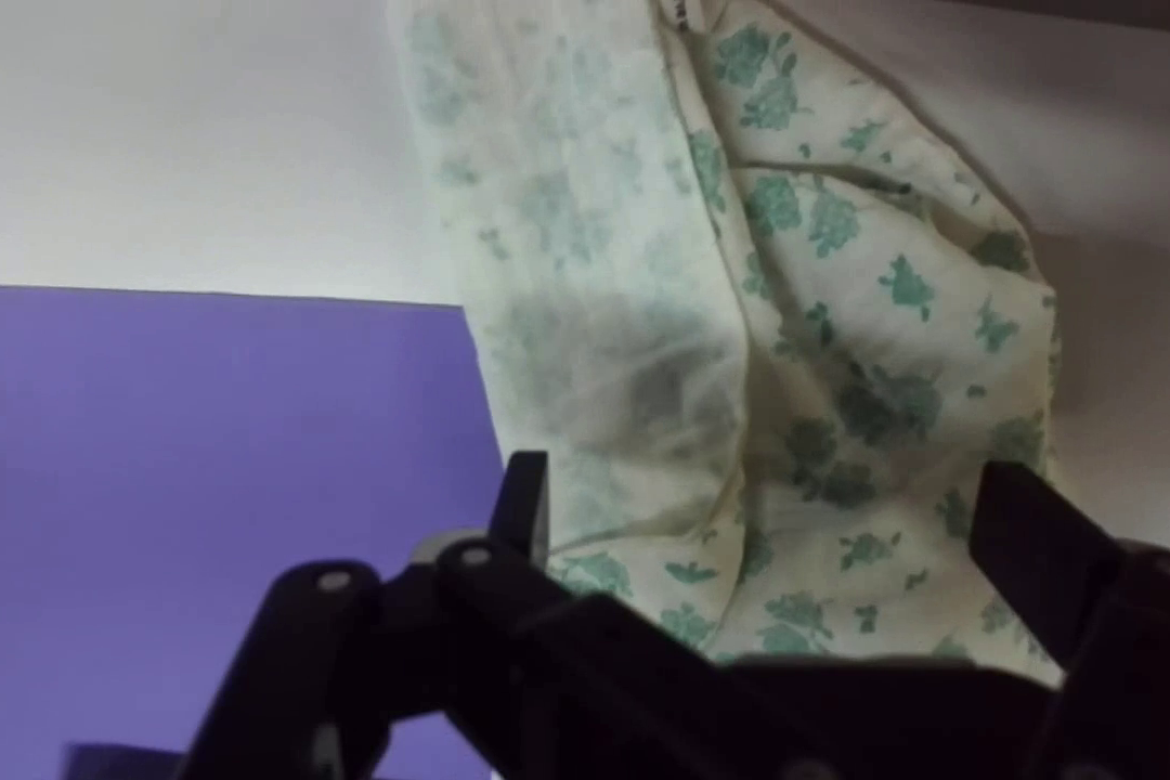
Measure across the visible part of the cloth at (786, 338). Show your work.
Physical size ≈ 13.1 cm
Edges: (475, 338), (1055, 338)
Size in the image = 1055 - 475 = 580 px
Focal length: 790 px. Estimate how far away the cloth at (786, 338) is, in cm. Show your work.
Depth = focal length * physical size / size in the image = 790 * 13.1 / 580 = 17.8 cm
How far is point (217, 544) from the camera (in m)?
0.222
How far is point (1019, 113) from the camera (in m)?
0.202
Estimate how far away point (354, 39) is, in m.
0.201
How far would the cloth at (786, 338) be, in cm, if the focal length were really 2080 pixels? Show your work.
Depth = focal length * physical size / size in the image = 2080 * 13.1 / 580 = 47.0 cm
